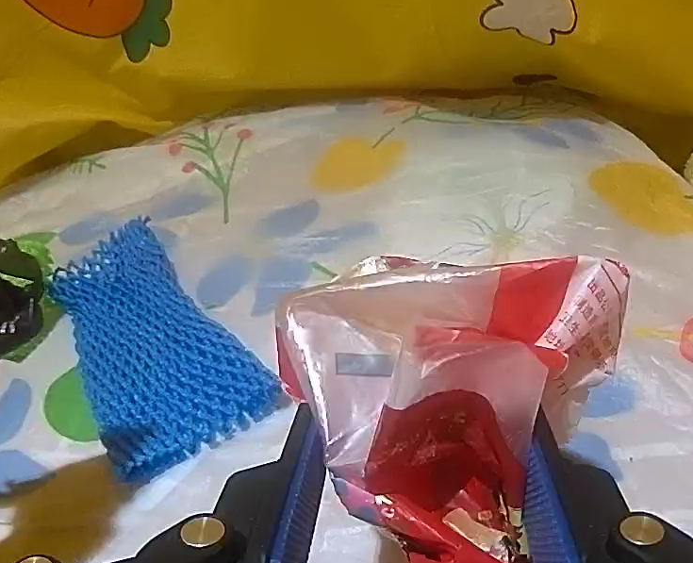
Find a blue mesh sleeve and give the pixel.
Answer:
(162, 353)

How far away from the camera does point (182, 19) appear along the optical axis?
410 millimetres

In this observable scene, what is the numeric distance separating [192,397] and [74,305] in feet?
0.38

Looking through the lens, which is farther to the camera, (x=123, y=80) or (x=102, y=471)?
(x=123, y=80)

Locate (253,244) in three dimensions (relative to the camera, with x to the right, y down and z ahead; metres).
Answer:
(-0.054, -0.021, 0.331)

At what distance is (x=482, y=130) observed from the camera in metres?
0.36

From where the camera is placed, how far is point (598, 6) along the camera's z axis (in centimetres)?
32.1

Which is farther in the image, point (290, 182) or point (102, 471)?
point (290, 182)

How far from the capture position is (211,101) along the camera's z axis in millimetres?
445

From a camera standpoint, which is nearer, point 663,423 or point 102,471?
point 663,423

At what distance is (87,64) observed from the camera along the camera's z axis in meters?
0.44

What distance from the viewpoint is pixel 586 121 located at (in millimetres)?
371

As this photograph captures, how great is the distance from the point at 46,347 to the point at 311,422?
23.3 centimetres

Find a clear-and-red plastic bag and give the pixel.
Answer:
[449,380]

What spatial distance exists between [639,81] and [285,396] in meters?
0.33

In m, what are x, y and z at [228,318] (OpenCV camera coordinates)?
(-0.057, 0.018, 0.279)

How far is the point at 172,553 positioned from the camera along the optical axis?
0.243 ft

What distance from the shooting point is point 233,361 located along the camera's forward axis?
23.6 centimetres

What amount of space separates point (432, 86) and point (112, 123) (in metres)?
0.27
